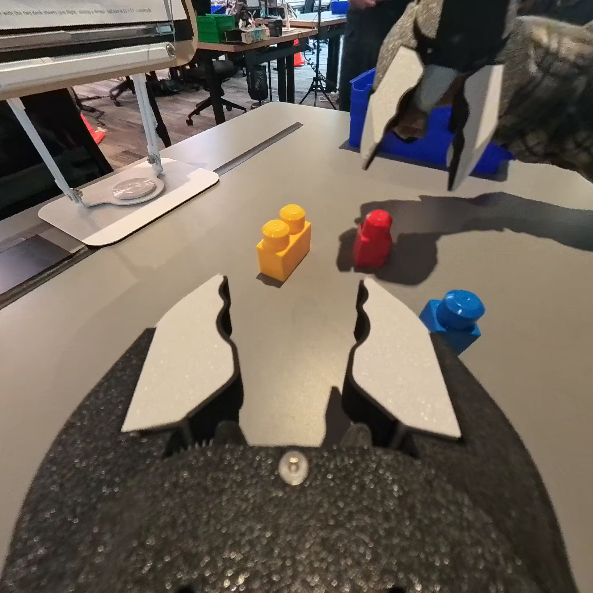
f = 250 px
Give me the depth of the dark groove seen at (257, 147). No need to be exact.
51 cm

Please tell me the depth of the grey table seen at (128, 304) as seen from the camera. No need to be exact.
25 cm

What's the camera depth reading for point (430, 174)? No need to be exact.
43 cm

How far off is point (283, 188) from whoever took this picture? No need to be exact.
40 cm

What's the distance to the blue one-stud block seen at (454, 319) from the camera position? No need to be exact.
18 cm

